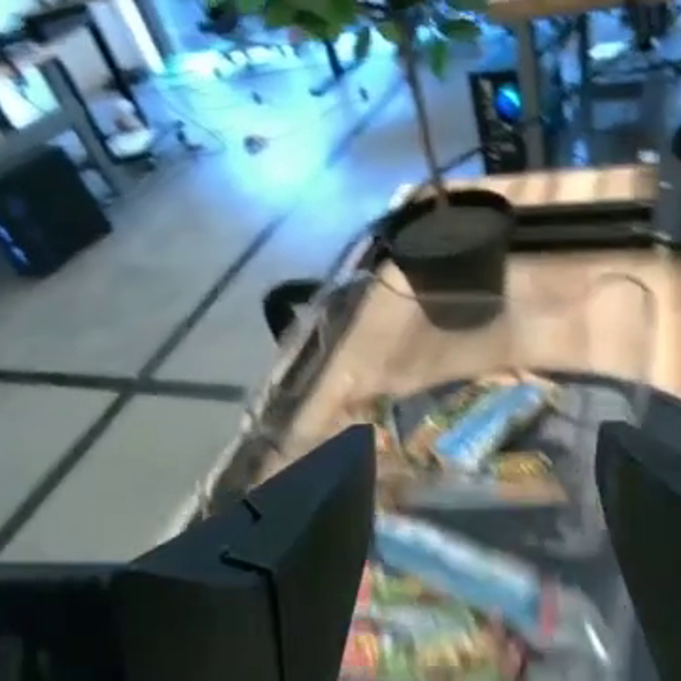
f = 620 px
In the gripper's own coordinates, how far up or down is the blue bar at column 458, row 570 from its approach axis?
down 19.4cm
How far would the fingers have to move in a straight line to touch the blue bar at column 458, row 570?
27.9cm
